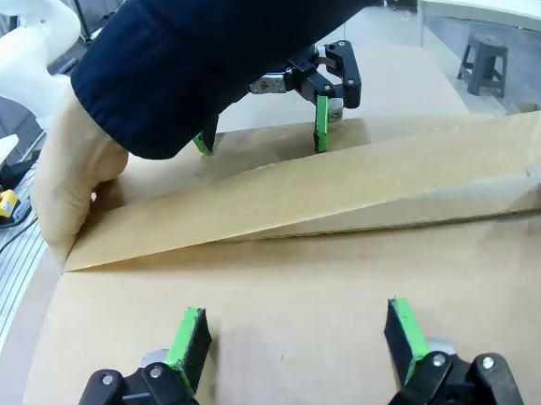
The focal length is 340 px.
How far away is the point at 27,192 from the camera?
2.495ft

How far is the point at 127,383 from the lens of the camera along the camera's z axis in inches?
3.82

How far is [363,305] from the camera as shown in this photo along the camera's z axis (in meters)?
0.159

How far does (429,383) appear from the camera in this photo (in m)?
0.084

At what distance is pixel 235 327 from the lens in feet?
0.525

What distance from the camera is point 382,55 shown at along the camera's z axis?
2.008ft

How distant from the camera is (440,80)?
491 mm

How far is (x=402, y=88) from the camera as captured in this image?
49.8cm
